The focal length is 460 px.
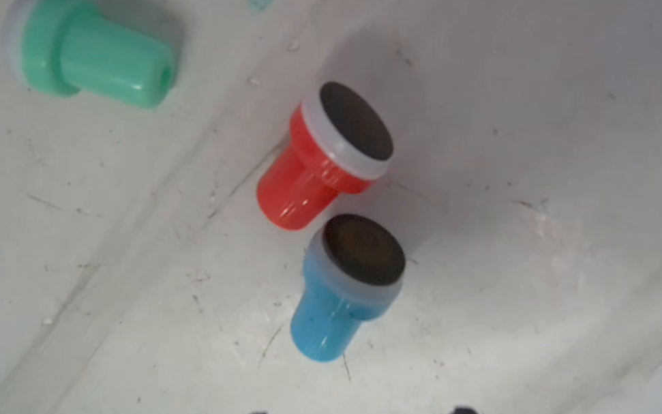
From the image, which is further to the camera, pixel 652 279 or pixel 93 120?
pixel 93 120

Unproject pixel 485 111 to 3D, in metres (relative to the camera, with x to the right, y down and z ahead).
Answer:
(0.041, -0.024, 0.117)

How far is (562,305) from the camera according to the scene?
0.420ft

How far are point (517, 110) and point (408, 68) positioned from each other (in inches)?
1.19

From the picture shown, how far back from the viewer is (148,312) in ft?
0.526

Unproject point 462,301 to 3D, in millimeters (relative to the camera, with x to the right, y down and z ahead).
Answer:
(39, 25, 134)

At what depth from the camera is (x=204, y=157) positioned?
139 mm

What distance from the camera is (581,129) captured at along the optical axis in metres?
0.113

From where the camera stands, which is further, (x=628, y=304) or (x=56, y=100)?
(x=56, y=100)

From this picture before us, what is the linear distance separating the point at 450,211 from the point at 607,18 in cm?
5.9

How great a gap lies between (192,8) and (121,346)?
110 millimetres

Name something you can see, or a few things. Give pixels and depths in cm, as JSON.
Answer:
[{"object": "blue stamp", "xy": [345, 286], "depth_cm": 11.2}, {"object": "red stamp", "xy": [327, 157], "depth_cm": 10.4}]

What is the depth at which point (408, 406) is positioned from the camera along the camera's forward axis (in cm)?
14.9

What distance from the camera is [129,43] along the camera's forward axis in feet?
0.386

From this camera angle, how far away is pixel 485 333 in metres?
0.136

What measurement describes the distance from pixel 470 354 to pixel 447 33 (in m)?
0.087

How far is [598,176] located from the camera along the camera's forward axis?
11.6 cm

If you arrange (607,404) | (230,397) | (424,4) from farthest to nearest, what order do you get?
1. (230,397)
2. (607,404)
3. (424,4)
